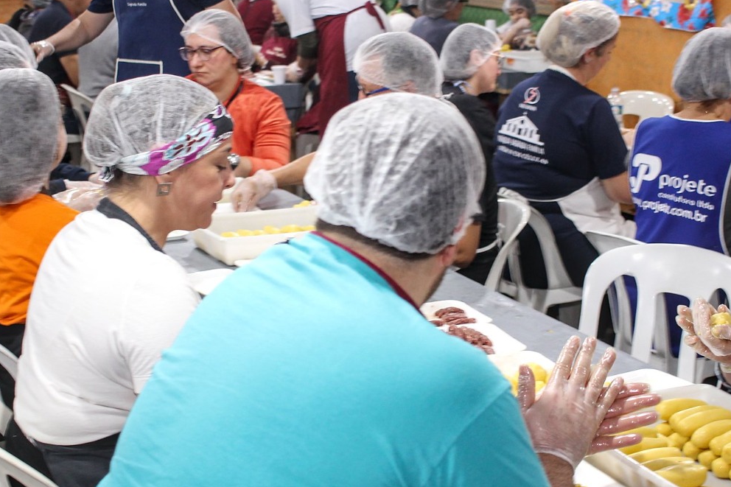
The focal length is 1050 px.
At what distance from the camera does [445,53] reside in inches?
195

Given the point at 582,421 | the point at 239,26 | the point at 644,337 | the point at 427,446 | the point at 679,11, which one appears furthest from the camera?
the point at 679,11

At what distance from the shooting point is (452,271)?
12.0 feet

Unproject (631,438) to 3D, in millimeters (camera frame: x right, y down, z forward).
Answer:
(501, 368, 1970)

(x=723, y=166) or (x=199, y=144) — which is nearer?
(x=199, y=144)

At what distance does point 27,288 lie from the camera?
293 cm

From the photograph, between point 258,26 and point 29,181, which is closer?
point 29,181

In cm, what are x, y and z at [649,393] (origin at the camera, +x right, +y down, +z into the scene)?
(59, 31, 218)

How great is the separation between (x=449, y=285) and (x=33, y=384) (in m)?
1.48

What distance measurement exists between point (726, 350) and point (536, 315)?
695 mm

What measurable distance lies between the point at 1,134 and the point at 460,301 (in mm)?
1428

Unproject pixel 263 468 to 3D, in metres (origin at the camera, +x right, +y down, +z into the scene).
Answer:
(-0.14, 0.30, 1.41)

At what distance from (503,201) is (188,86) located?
6.66 feet

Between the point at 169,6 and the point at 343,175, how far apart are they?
411 cm

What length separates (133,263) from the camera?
7.12 feet

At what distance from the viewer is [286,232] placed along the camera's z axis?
3.84 meters

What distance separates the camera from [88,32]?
5.94 meters

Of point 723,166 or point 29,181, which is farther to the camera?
point 723,166

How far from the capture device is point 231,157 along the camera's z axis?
118 inches

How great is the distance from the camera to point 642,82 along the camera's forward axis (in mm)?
8567

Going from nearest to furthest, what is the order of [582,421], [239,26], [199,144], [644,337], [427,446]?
[427,446] → [582,421] → [199,144] → [644,337] → [239,26]

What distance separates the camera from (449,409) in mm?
1390

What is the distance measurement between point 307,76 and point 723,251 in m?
4.20
